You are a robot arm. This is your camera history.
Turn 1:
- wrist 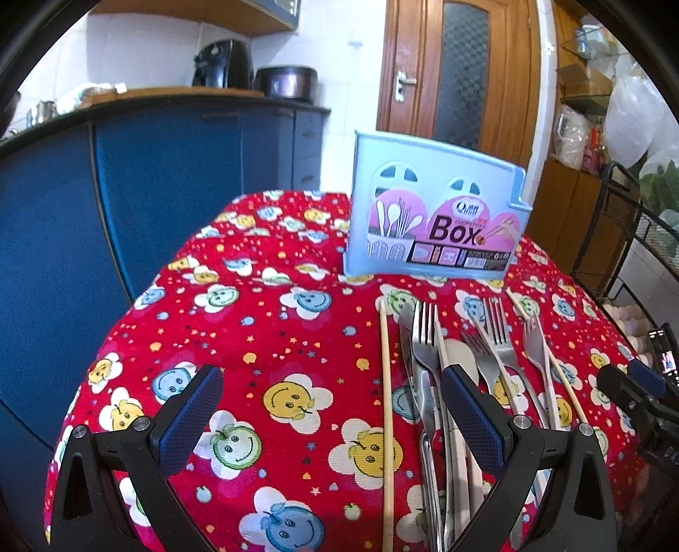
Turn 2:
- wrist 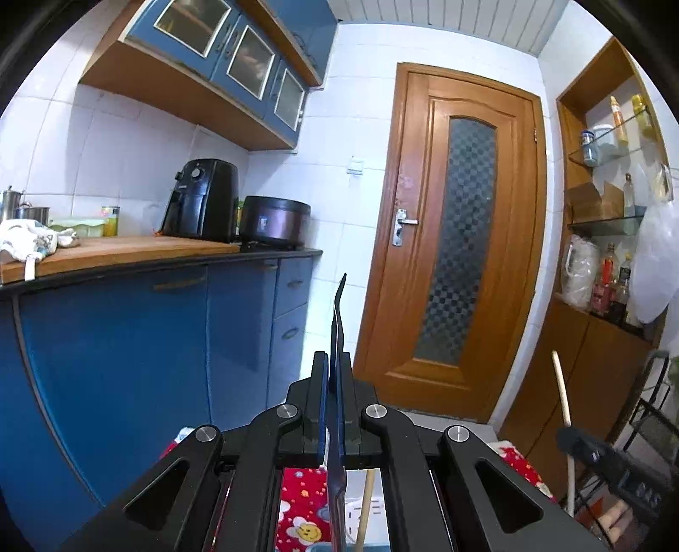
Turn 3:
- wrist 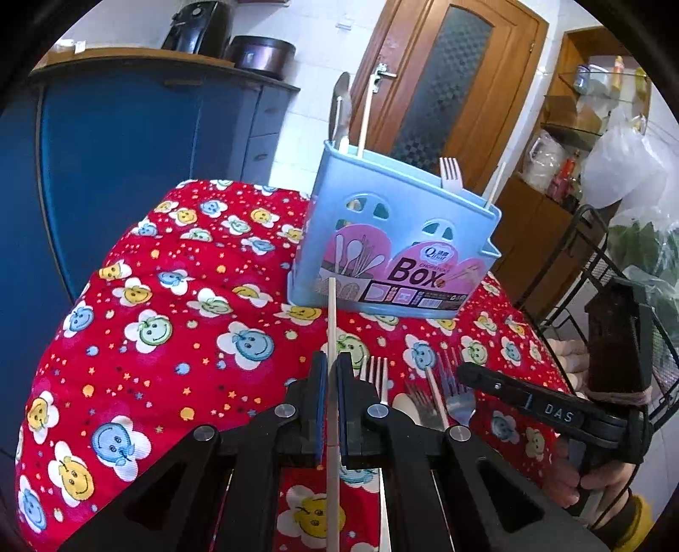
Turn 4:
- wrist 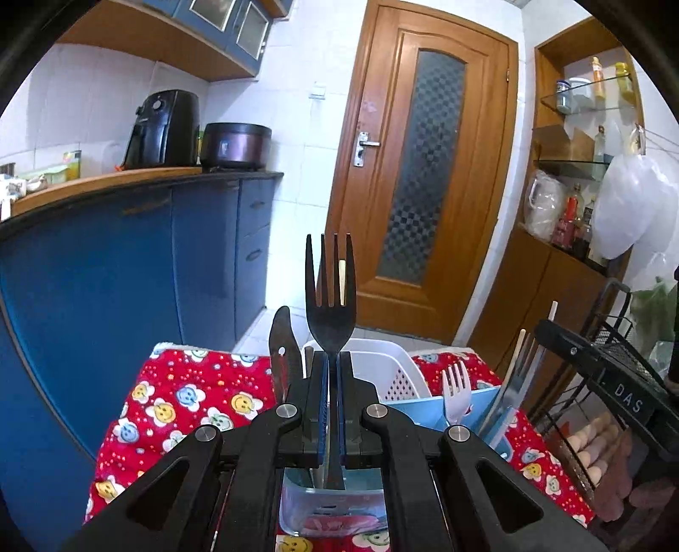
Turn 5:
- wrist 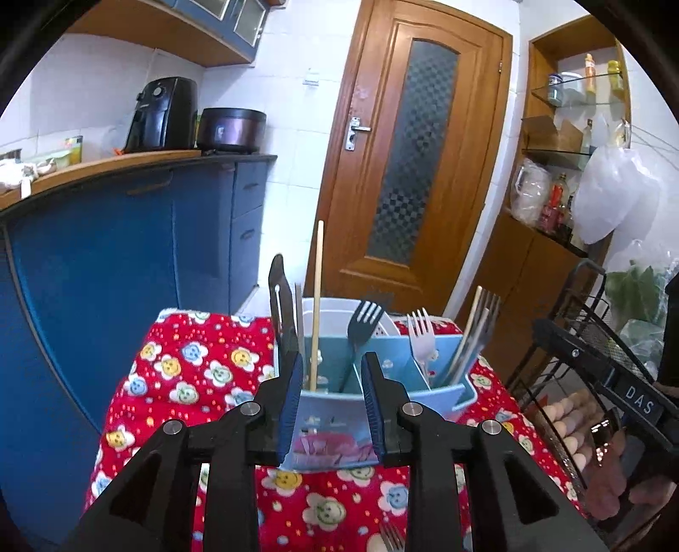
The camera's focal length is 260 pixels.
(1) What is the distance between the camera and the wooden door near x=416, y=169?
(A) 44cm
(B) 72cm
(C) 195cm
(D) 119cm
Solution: (D)
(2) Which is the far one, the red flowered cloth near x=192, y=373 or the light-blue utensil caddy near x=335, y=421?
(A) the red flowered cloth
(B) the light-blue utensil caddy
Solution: (A)
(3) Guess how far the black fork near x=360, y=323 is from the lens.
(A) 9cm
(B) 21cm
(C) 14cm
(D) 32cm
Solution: (B)
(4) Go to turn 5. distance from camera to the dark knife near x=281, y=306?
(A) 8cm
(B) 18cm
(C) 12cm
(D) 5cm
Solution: (B)
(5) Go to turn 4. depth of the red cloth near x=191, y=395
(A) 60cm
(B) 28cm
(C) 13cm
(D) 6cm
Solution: (B)
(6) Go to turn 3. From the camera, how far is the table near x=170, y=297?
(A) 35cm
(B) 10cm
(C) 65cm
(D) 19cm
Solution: (D)
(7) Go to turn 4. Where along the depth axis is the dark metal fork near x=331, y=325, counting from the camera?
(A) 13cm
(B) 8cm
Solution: (A)
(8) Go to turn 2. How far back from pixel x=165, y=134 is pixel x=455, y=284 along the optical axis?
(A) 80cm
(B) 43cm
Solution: (B)
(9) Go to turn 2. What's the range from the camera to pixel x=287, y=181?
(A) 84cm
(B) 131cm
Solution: (B)
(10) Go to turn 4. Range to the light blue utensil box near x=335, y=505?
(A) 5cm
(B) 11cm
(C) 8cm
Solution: (B)
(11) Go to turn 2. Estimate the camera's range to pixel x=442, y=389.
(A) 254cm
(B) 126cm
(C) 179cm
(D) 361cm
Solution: (B)
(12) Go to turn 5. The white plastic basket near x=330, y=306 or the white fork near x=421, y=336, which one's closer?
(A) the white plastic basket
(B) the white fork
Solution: (B)
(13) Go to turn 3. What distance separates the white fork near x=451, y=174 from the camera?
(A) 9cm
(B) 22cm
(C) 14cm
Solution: (B)
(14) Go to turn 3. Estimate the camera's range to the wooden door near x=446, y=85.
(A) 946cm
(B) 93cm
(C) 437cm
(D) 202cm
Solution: (B)
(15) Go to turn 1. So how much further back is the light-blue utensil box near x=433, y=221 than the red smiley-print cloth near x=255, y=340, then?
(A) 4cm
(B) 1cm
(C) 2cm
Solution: (A)
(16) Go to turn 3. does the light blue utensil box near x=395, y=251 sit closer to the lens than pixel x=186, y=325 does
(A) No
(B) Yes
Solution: (A)
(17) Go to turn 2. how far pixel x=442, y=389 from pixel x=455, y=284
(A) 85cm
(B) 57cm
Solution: (B)
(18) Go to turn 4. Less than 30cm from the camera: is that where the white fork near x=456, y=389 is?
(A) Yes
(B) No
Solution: (A)
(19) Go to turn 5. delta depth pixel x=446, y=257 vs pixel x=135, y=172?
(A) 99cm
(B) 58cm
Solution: (A)
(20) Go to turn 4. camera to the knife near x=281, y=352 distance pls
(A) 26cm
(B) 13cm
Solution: (B)
